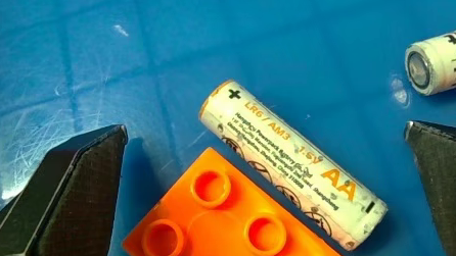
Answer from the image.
- I want to know how far the battery is from the camera. Give it in inches.
= 3.8
- How wide do my fingers need to spread to hold the battery? Give it in inches.
= 0.5
- Give the true size of the battery along its longest axis. Give it in inches.
= 1.9
